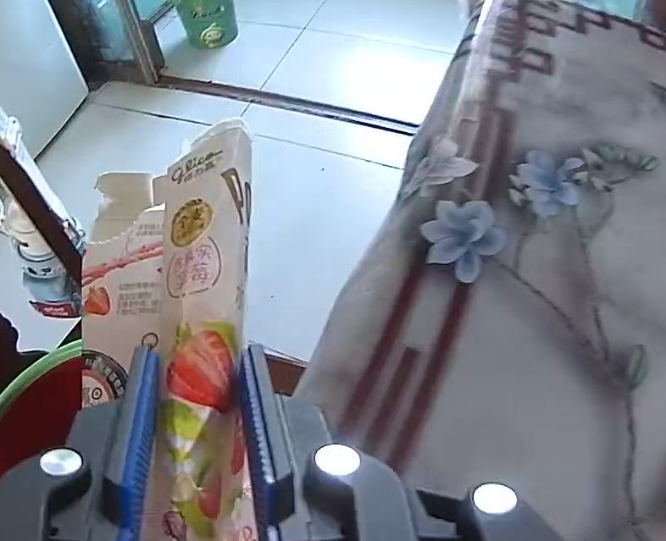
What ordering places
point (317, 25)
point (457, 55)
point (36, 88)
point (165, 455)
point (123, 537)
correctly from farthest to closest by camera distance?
point (317, 25) > point (36, 88) > point (457, 55) > point (165, 455) > point (123, 537)

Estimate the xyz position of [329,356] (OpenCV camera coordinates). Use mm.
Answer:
(-1, 51, 314)

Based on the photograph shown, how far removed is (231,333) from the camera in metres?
0.121

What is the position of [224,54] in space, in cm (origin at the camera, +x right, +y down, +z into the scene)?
(-36.7, -77.6, 173.1)

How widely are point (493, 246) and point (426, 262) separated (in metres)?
0.050

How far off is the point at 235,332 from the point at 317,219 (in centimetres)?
119.3

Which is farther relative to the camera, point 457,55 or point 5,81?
point 5,81

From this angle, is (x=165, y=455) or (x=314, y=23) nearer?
(x=165, y=455)

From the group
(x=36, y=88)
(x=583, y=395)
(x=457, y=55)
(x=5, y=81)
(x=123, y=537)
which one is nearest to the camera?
(x=123, y=537)

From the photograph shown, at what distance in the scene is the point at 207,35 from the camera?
1702 millimetres

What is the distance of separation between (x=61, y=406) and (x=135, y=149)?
1233 millimetres

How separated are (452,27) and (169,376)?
6.415ft

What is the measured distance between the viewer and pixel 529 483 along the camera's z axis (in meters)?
0.259

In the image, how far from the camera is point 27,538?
5.6 cm

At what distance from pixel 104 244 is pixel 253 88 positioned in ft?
5.155

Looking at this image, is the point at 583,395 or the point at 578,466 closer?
the point at 578,466

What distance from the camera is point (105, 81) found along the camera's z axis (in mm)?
1694

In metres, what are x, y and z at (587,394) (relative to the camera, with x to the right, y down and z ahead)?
(0.159, 0.076, 0.285)

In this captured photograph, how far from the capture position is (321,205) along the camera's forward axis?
133.3 cm

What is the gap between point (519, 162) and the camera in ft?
1.256

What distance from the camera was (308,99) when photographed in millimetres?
1568

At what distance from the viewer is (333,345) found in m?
0.319
